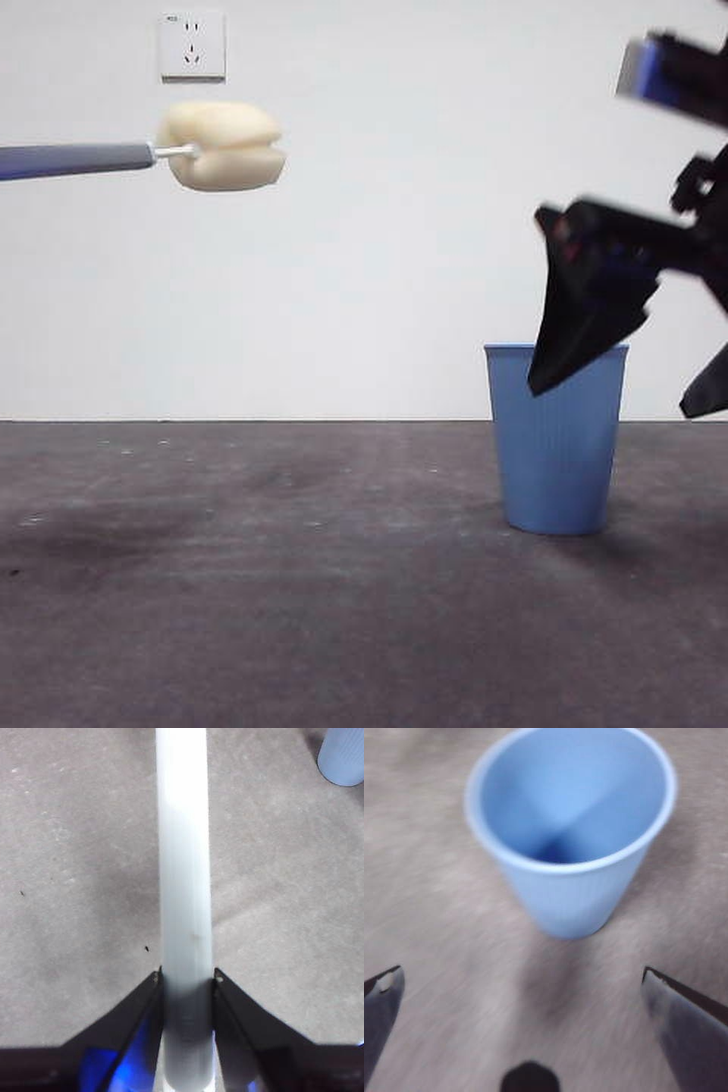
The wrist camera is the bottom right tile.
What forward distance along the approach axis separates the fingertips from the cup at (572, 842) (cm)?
9.9
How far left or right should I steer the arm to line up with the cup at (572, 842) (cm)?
3.0 right
